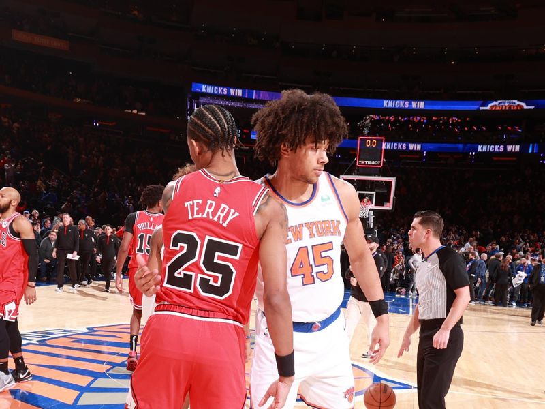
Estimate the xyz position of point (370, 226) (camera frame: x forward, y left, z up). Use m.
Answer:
(15.80, -3.06, -0.69)

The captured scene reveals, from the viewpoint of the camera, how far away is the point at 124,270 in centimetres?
1805

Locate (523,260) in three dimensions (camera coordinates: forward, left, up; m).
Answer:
(17.06, -8.43, -1.87)

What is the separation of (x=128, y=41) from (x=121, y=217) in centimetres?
1272

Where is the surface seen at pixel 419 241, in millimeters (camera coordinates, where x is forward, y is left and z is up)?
(4500, -1307, -329)

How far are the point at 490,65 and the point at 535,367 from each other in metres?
24.4

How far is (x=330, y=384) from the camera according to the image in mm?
3020

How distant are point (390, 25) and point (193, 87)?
11691 mm

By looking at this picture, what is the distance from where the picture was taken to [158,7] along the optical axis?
2934cm

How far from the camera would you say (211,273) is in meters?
2.26

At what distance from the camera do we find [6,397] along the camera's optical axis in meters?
5.20

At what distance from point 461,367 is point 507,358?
1.55 metres

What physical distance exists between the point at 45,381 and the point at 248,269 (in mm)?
4532

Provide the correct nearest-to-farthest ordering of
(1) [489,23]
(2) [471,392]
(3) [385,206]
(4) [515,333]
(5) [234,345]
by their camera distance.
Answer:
(5) [234,345] < (2) [471,392] < (4) [515,333] < (3) [385,206] < (1) [489,23]

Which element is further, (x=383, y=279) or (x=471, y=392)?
(x=383, y=279)

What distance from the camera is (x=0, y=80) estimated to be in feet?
83.4

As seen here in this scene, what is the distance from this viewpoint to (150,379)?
2.16 meters

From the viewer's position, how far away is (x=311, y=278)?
3049 millimetres

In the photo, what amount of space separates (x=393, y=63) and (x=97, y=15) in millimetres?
16863

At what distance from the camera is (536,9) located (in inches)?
1045

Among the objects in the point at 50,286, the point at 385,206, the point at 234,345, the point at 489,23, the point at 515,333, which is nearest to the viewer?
the point at 234,345

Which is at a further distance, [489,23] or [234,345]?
[489,23]

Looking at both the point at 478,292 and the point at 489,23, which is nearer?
the point at 478,292
